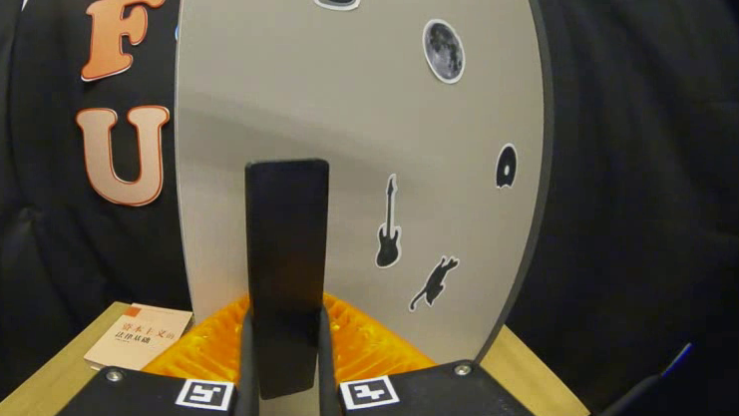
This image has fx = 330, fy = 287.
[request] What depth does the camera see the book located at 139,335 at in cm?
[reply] 60.8 centimetres
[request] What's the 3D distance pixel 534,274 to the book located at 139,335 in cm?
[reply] 119.9 centimetres
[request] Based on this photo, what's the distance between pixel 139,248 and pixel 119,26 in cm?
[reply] 73.9 centimetres
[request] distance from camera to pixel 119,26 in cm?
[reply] 55.3 centimetres
